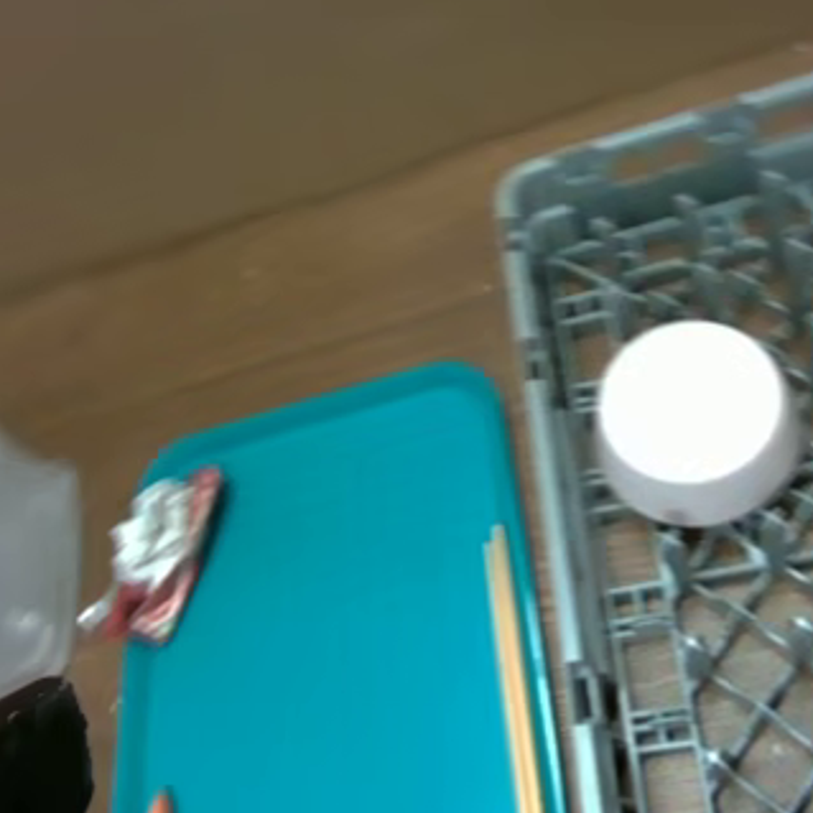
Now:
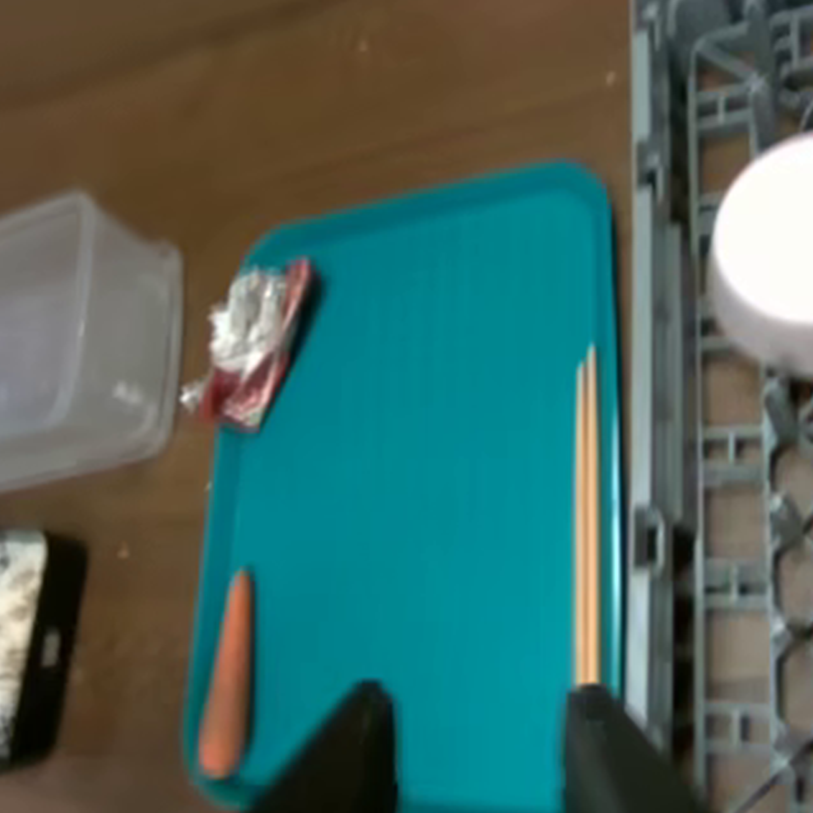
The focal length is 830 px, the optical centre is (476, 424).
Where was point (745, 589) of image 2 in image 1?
[671, 732]
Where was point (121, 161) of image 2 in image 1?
[3, 387]
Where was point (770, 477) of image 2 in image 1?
[677, 623]
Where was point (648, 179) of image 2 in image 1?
[534, 371]
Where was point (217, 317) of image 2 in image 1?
[122, 529]
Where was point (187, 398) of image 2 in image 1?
[85, 618]
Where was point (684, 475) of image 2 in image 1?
[601, 630]
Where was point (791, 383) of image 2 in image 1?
[684, 536]
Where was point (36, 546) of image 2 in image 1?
out of view
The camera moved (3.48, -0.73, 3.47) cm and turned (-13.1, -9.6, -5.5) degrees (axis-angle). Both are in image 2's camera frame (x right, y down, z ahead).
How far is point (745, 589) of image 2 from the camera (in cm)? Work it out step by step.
In image 1: (671, 732)
Lens distortion: small
Without the rotation = (671, 732) rotated by (13.1, 9.6, 5.5) degrees = (787, 563)
Parallax in x = 787 - 745 = 42 px
Pixels from centre = 787 - 476 = 311 px
Depth = (focal length * move right - pixels from centre * move ahead) / parallax = (830 * 3.48 - 311 * 3.47) / 42 = (2888.4 - 1079.17) / 42 = 1809.23 / 42 = 43.1 cm
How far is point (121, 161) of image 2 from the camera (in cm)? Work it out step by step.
In image 1: (3, 387)
Lens distortion: small
Without the rotation = (3, 387) rotated by (13.1, 9.6, 5.5) degrees = (172, 164)
Parallax in x = 172 - 121 = 51 px
Pixels from centre = 172 - 476 = -304 px
Depth = (focal length * move right - pixels from centre * move ahead) / parallax = (830 * 3.48 - (-304) * 3.47) / 51 = (2888.4 - (-1054.88)) / 51 = 3943.28 / 51 = 77.3 cm
